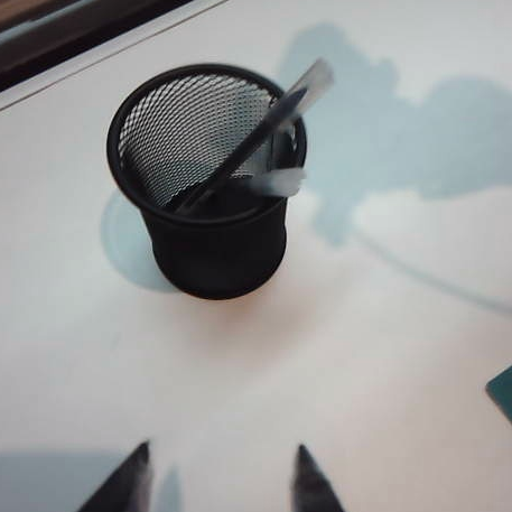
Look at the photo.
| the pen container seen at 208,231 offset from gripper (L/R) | Left 2.0 centimetres. |
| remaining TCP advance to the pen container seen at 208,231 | 13.6 centimetres. |
